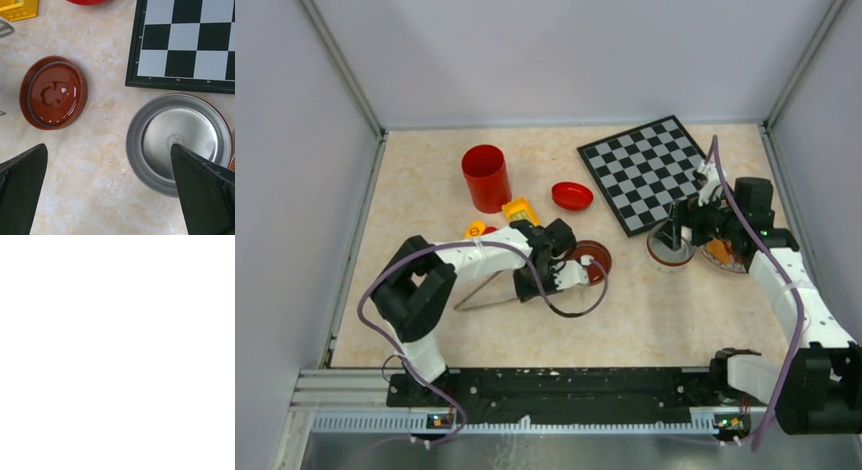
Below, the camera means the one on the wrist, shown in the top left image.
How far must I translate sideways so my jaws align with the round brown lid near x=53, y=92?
94 millimetres left.

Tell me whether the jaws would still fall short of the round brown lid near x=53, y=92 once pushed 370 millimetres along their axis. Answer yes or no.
No.

